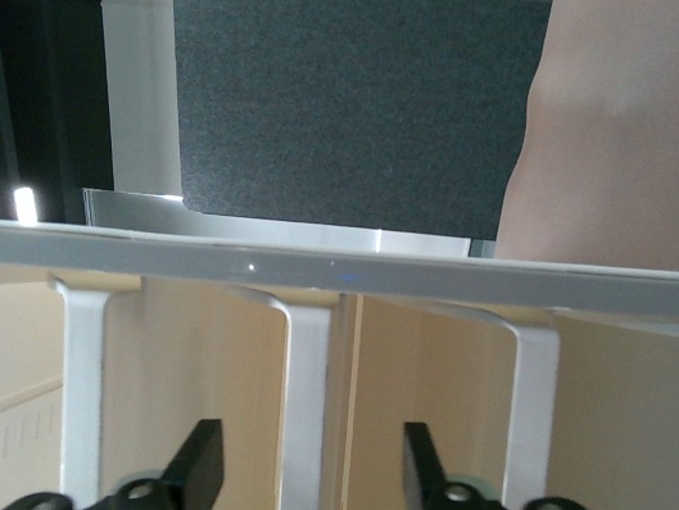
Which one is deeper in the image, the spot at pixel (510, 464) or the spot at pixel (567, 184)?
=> the spot at pixel (567, 184)
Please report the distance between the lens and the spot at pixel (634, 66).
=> about 29.7 centimeters
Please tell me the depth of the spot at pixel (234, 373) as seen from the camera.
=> about 28.6 centimeters
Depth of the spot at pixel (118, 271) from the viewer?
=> about 14.3 centimeters
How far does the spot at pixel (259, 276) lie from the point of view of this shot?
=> about 13.8 centimeters
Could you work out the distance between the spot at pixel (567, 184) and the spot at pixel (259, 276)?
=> about 31.5 centimeters
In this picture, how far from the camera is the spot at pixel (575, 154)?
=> about 37.1 centimeters
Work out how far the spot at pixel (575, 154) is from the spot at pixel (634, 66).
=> about 8.3 centimeters
